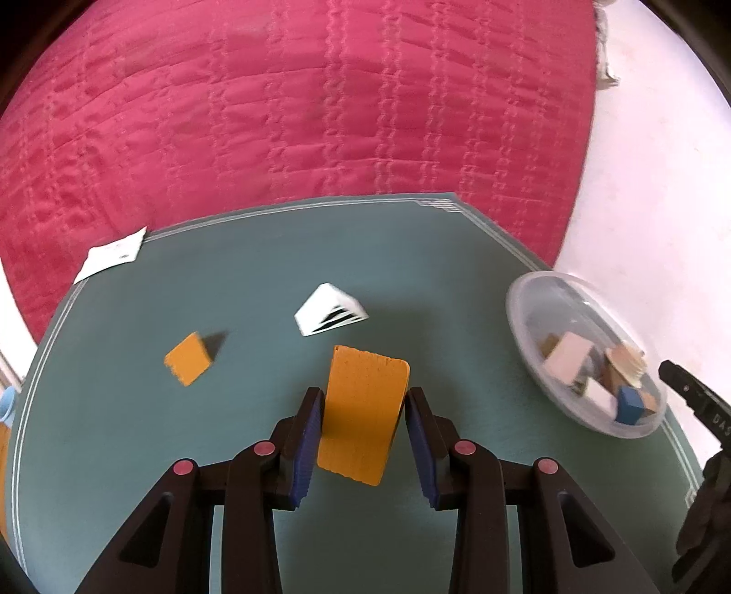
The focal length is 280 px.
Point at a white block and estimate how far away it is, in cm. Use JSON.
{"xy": [328, 308], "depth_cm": 23.6}
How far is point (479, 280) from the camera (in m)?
0.324
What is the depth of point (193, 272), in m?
0.307
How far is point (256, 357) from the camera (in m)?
0.221
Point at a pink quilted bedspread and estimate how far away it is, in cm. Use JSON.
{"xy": [255, 135], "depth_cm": 37.8}
